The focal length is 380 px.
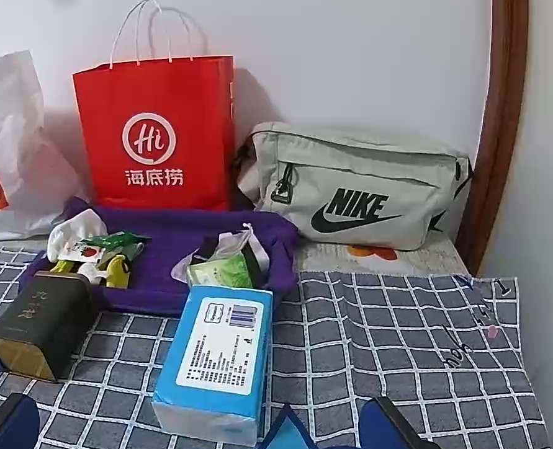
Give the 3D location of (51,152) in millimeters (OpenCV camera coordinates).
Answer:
(-360, -132, 543)

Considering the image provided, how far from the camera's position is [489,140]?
2.127 feet

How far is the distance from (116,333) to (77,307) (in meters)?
0.057

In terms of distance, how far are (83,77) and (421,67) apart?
0.566 meters

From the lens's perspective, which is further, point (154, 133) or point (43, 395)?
point (154, 133)

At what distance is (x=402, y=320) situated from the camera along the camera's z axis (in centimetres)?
46.7

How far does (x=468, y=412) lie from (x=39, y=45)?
87.2 centimetres

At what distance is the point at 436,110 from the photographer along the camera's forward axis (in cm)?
65.9

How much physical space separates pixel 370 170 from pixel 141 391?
0.443 meters

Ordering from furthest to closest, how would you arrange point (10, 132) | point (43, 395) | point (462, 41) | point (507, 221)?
point (507, 221), point (462, 41), point (10, 132), point (43, 395)

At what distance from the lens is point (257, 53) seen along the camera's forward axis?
0.613 metres

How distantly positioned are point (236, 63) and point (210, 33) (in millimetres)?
70

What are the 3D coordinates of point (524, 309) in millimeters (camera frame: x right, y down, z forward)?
(446, 122, 562)

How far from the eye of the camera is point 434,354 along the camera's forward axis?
16.12 inches

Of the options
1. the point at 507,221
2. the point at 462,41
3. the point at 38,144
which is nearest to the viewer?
the point at 38,144

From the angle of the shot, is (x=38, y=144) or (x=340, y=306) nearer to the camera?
(x=340, y=306)

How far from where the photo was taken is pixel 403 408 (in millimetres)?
345

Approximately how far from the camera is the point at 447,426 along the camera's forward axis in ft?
1.064

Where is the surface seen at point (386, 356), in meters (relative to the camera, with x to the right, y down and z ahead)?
(0.129, 0.143, 0.402)

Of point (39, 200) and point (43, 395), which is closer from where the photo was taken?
point (43, 395)

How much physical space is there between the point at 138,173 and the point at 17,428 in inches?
21.66

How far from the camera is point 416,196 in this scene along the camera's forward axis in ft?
1.903

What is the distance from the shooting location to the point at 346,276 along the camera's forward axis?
0.536 m
